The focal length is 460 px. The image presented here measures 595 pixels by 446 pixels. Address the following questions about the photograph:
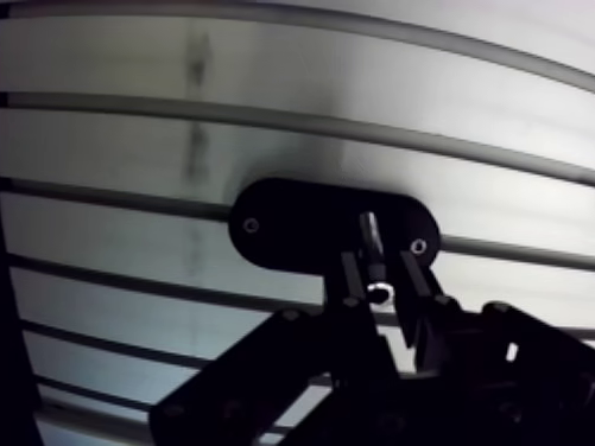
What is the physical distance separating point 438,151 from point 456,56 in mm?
48

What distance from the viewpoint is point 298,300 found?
24.5 cm

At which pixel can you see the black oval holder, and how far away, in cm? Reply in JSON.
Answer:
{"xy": [293, 220], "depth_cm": 21.5}

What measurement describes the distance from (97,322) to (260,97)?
0.550 feet

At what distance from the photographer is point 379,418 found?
8.1 cm

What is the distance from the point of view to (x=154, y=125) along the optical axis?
212mm

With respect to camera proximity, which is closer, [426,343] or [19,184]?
[426,343]

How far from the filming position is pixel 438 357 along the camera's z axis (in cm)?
11.9

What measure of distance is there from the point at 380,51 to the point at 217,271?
0.139 metres

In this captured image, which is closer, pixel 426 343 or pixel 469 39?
pixel 426 343

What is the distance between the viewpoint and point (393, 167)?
216 mm

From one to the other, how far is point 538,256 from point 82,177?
10.12 inches

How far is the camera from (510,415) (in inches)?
3.07

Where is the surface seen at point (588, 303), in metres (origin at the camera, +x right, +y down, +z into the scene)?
(0.183, 0.050, 0.241)

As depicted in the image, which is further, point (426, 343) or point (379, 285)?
point (379, 285)

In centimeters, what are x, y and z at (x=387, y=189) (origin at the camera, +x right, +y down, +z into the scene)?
(4.4, -1.7, 22.0)

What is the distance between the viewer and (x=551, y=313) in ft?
0.798

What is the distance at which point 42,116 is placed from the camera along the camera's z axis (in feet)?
0.694
